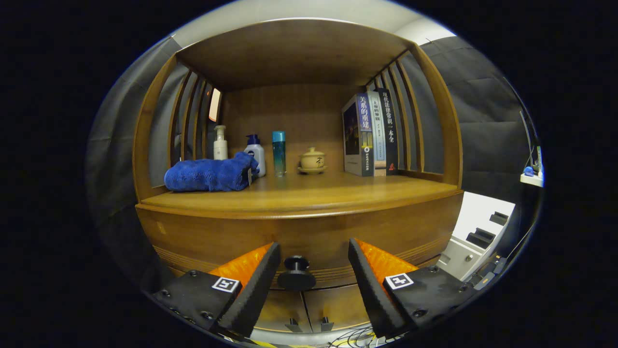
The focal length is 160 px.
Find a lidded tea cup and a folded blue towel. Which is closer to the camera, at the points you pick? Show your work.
Lidded tea cup: pixel (312, 160), depth ≈ 43.2 cm
Folded blue towel: pixel (210, 175), depth ≈ 21.7 cm
Comparison: 21.7 < 43.2
Answer: folded blue towel
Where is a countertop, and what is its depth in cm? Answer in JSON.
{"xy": [309, 195], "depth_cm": 20.5}
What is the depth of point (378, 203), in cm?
16.8
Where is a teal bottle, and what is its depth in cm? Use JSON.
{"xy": [278, 152], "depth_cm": 42.9}
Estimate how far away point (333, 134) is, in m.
0.508
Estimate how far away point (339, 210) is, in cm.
16.3
